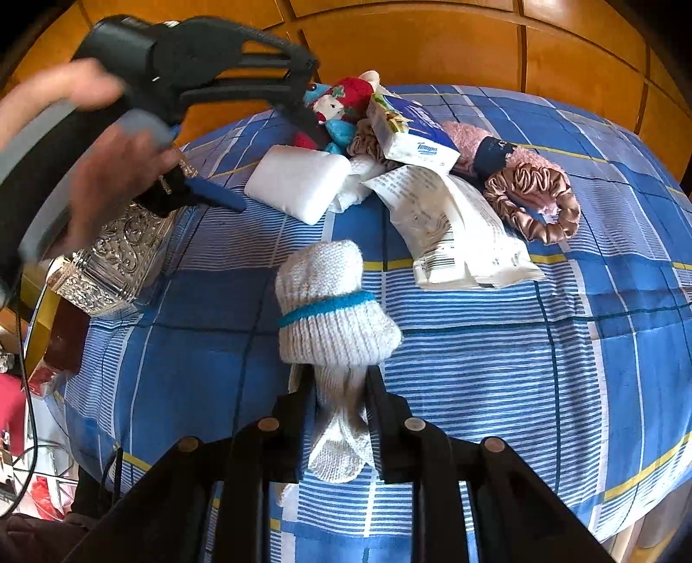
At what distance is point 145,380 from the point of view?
15.6cm

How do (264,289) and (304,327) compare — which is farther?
(264,289)

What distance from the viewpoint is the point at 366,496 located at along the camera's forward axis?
0.329ft

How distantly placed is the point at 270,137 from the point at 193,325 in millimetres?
271

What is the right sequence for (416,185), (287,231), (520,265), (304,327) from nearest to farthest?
(304,327), (520,265), (416,185), (287,231)

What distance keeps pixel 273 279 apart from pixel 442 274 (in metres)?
0.109

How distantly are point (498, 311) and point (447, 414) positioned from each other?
0.063 metres

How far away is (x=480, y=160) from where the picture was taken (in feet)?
0.528

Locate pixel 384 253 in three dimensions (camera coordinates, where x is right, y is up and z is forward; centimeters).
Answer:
(2.8, 3.2, 16.8)

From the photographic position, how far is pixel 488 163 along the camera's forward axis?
15.7cm

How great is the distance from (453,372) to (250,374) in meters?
0.110

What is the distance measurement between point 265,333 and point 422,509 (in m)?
0.130

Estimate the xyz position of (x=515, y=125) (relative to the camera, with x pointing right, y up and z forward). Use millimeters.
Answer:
(214, 216, 217)

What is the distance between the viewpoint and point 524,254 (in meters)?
0.130

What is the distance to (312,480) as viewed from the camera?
10.9 cm

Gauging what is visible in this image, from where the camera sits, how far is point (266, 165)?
20.7cm

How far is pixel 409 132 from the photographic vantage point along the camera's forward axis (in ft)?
0.453

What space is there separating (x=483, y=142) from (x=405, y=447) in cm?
20.9

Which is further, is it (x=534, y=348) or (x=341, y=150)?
(x=341, y=150)

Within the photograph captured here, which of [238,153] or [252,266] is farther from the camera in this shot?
[238,153]

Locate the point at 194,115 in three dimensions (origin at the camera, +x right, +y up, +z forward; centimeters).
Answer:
(-30.5, 39.2, 39.2)

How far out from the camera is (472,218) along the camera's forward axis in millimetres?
120

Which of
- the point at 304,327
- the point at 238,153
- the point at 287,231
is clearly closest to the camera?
the point at 304,327

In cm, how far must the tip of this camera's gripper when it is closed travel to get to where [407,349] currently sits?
3.6

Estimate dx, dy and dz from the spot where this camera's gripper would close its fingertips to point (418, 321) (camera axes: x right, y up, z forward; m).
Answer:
(0.040, 0.027, 0.009)

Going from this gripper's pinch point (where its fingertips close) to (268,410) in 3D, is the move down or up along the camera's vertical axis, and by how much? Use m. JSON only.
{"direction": "down", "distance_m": 0.021}

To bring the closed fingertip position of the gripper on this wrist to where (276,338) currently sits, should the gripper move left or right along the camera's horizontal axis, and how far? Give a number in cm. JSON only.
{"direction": "left", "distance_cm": 3.8}
